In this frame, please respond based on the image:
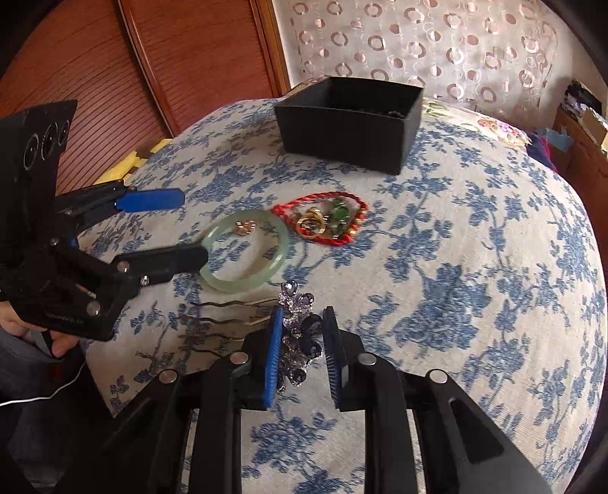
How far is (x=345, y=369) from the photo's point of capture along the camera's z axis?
0.075 m

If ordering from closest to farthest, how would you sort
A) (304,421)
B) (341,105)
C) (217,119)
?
(304,421) < (341,105) < (217,119)

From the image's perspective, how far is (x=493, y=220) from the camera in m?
0.148

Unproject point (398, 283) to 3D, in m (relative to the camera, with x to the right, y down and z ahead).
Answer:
(0.060, 0.017, 0.137)

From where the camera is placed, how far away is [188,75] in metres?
0.671

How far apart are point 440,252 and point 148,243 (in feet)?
0.851

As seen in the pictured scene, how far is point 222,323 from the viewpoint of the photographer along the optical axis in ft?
0.464

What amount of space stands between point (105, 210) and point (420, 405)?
0.222m

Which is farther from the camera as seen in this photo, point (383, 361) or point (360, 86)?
point (360, 86)

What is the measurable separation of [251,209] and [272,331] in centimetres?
12.7

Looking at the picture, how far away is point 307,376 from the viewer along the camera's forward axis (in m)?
0.116

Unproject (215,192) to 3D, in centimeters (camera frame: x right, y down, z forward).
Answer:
(-8.9, -6.6, 22.3)

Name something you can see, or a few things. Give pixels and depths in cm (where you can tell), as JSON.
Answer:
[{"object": "wooden wardrobe", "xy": [190, 57]}, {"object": "pale green bangle", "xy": [243, 285]}, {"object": "crystal hair ornament", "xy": [300, 334], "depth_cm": 11.9}, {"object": "black box", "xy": [342, 125], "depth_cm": 17.8}, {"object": "red cord bracelet", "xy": [315, 198]}]

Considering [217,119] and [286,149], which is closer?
[286,149]

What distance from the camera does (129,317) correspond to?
15.5 centimetres

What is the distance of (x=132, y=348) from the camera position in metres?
0.138

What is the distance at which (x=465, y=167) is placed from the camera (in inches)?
7.43

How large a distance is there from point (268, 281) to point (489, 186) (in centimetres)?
22.7
